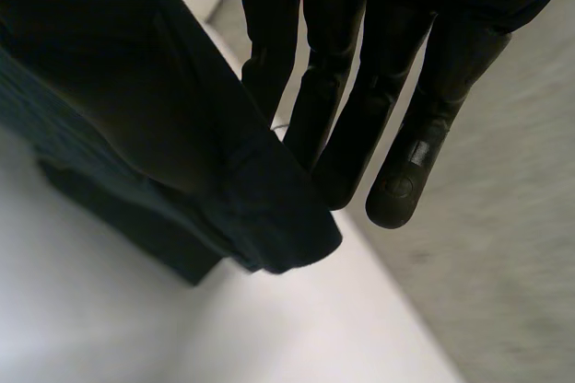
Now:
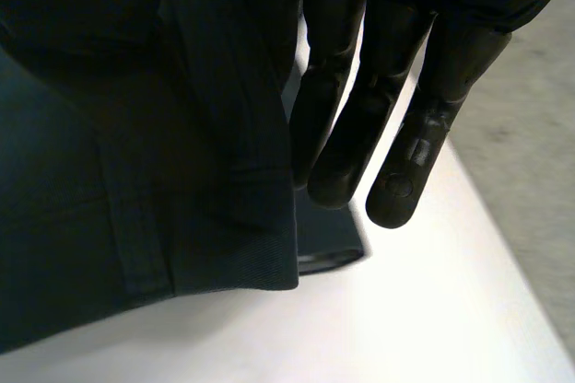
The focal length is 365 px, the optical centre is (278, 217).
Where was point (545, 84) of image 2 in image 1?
[447, 214]
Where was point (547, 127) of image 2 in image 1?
[458, 249]
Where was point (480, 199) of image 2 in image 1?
[416, 316]
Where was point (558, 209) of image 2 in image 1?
[484, 322]
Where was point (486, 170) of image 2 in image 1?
[416, 289]
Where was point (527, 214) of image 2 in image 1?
[459, 328]
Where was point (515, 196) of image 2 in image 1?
[445, 312]
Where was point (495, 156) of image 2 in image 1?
[421, 276]
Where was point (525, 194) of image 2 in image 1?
[453, 310]
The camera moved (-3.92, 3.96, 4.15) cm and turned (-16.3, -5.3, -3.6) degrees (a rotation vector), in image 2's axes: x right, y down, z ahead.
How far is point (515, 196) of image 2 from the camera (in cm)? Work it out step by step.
Same point in image 1: (445, 312)
Lens distortion: small
Corrected for the turn = (445, 312) rotated by (16.3, 5.3, 3.6) degrees = (477, 219)
Parallax in x = 477 - 515 = -38 px
Pixels from centre = 477 - 278 = 199 px
Depth = (focal length * move right - pixels from centre * move ahead) / parallax = (365 * (-3.92) - 199 * 4.15) / (-38) = (-1430.8 - 825.85) / (-38) = -2256.65 / (-38) = 59.4 cm
